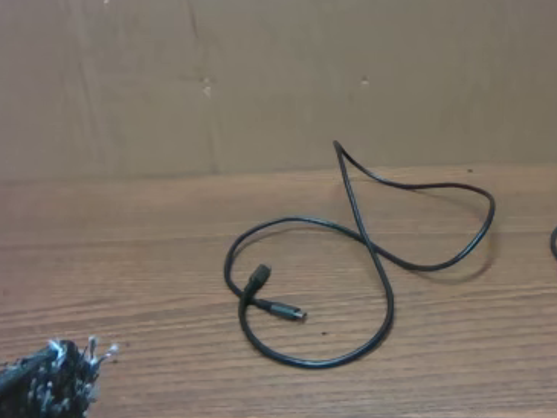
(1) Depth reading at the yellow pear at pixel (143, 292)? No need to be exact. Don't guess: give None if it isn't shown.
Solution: None
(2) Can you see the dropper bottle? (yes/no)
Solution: No.
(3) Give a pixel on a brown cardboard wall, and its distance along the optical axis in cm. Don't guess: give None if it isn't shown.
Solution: (313, 40), 57 centimetres
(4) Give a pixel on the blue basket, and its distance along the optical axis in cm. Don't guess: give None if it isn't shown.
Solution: None
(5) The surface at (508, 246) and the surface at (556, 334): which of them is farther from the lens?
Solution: The surface at (508, 246).
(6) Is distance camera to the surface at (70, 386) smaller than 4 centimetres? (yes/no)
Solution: No.
